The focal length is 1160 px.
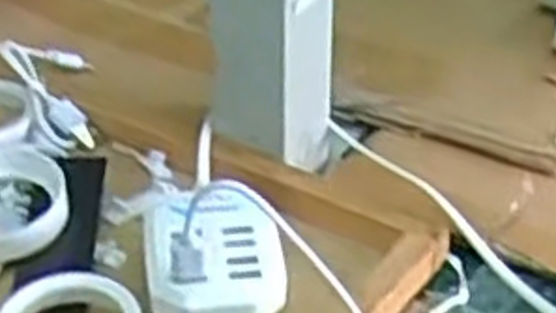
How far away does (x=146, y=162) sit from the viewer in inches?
21.45

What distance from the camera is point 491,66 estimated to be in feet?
2.008

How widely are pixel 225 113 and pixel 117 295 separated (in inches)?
4.94

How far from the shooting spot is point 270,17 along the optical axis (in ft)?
1.630

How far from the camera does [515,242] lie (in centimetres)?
50.2

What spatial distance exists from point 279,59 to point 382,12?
19.5cm

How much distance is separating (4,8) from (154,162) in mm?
184

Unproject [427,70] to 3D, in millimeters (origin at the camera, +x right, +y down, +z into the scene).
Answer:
(80, -46, 620)

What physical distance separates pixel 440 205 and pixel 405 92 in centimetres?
10.4

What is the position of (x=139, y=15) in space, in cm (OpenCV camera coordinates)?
(-7.9, -8.1, 68.5)

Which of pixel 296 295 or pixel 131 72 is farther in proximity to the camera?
pixel 131 72

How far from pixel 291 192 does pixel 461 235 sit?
0.252 feet

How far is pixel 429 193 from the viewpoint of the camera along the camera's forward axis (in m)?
0.514

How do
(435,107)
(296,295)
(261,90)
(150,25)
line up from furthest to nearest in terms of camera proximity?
(150,25)
(435,107)
(261,90)
(296,295)

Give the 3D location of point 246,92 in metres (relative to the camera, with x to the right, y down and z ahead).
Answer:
(-0.014, -0.029, 0.530)

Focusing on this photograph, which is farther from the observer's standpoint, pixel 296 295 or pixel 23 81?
pixel 23 81

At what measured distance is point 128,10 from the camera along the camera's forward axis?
2.265 ft

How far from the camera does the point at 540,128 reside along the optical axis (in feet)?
1.847

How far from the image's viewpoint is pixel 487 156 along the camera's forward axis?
558mm

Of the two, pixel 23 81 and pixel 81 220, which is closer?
pixel 81 220

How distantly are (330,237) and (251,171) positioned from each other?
4.9 cm

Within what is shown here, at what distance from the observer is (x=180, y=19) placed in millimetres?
668

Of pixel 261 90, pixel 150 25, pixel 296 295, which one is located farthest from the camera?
pixel 150 25
